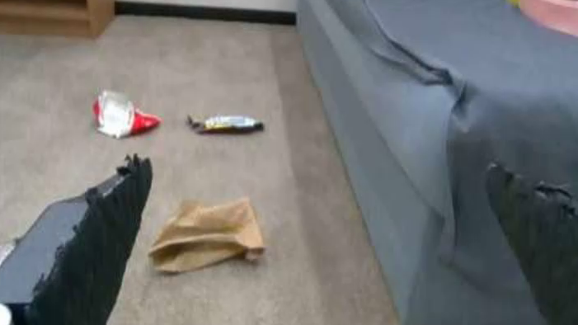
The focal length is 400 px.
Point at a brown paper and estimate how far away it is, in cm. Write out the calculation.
Location: (204, 236)
Endpoints: (155, 241), (257, 223)
Size in the image = sqrt((257 - 155)**2 + (241 - 223)**2) = 104 px
Real size ~ 17.0 cm
Depth = focal length * real size / size in the image = 400 * 17.0 / 104 = 65.4 cm
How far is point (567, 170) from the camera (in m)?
0.459
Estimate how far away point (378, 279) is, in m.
0.708
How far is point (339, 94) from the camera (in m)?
0.938
